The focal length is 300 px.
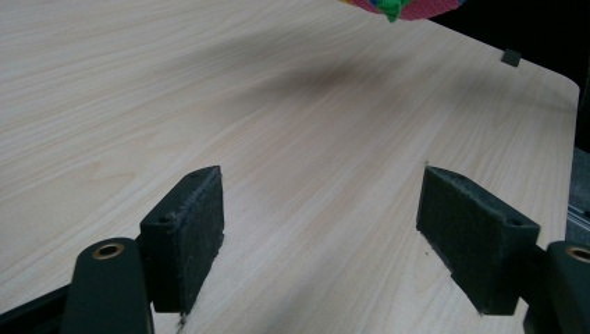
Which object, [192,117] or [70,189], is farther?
[192,117]

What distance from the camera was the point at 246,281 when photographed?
152 mm

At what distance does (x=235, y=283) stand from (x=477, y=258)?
0.113m

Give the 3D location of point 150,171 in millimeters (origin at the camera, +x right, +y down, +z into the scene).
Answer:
(-89, 3, 187)

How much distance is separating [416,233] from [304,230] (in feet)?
0.234

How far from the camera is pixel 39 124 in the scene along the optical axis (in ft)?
0.648

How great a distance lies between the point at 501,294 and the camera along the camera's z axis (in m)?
0.069

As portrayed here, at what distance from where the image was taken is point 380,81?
30.2cm

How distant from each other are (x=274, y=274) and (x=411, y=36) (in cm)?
35.8

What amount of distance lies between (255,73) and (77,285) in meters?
0.247

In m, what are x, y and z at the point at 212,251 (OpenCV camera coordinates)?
(-0.025, 0.025, 0.089)

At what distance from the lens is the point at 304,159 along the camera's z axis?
21.4 cm

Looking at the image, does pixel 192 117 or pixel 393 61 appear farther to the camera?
pixel 393 61

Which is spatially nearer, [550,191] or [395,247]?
[395,247]

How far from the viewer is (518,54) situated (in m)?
0.399

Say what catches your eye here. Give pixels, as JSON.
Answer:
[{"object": "knit", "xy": [409, 6]}]

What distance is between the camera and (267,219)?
0.178 meters

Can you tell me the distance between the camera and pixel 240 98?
24.9 centimetres
